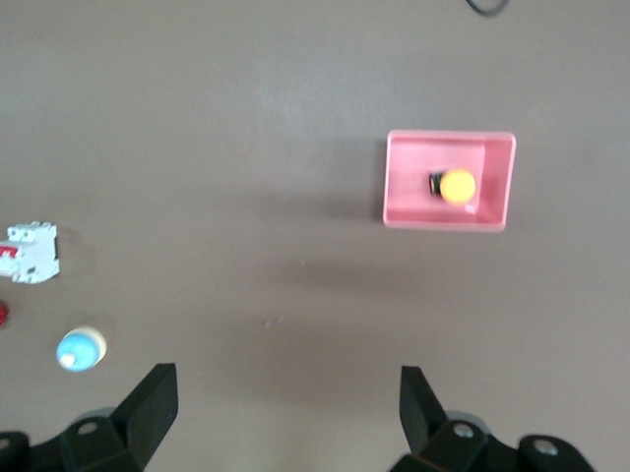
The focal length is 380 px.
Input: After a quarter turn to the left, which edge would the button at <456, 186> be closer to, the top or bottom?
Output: Top
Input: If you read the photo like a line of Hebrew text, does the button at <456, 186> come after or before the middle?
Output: Before
